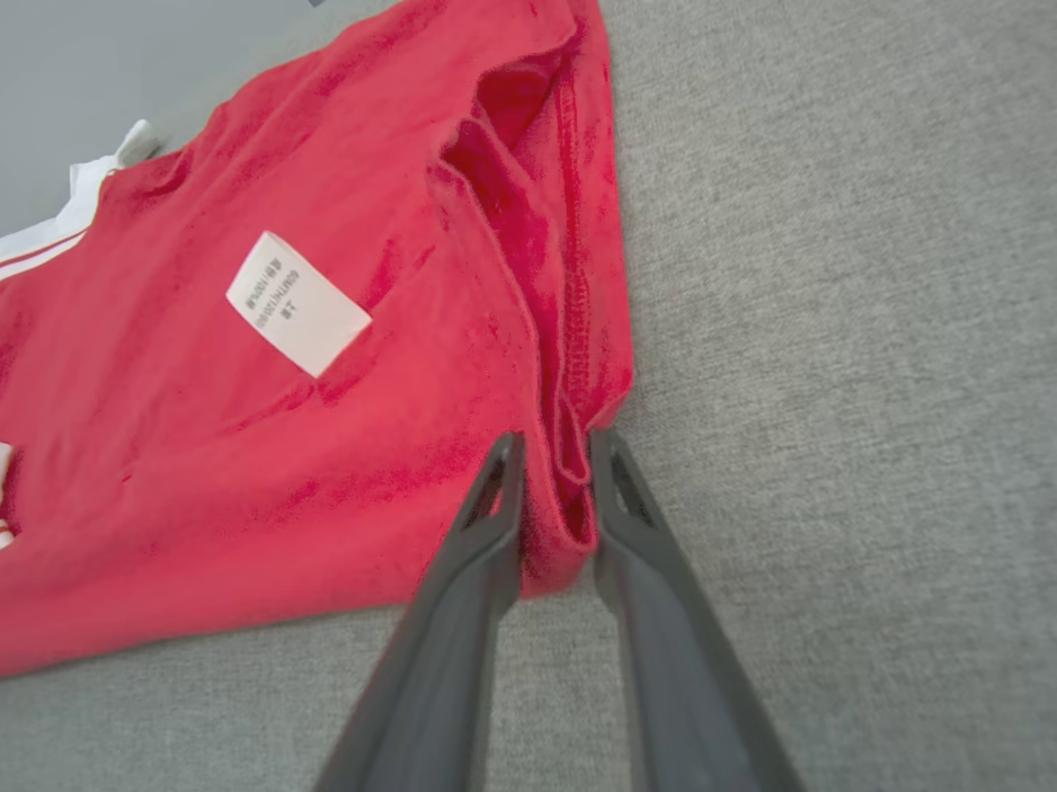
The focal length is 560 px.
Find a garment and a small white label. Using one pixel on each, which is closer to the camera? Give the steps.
Garment: at (174, 488), depth ≈ 17.2 cm
Small white label: at (284, 296), depth ≈ 14.4 cm
Comparison: 14.4 < 17.2
Closer: small white label
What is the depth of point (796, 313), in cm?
12.1
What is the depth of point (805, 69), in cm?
14.4
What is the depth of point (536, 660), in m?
0.122
